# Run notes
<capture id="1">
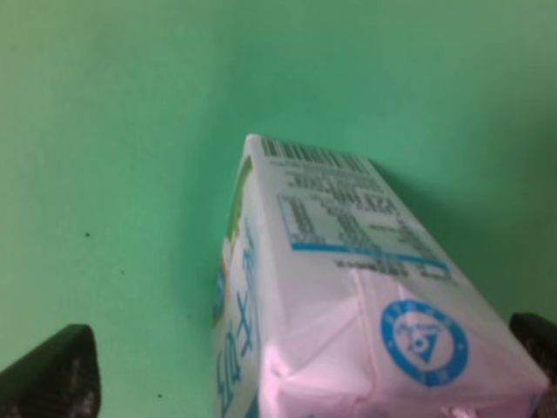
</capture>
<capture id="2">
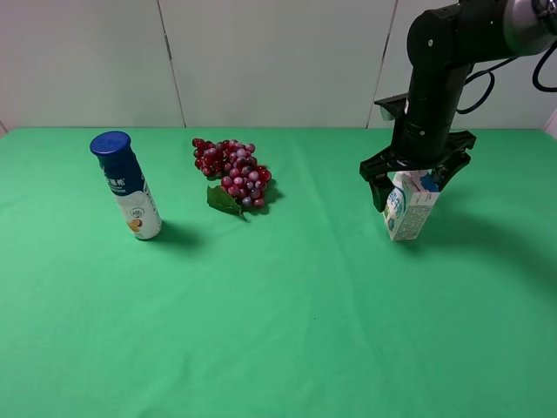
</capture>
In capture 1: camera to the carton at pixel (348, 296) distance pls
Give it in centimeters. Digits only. 8.5
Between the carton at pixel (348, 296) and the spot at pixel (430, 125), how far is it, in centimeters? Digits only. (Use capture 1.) 10.4
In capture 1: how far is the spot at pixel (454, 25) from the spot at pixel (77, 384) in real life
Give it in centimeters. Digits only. 14.2
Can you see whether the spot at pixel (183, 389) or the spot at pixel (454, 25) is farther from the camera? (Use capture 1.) spot at pixel (183, 389)
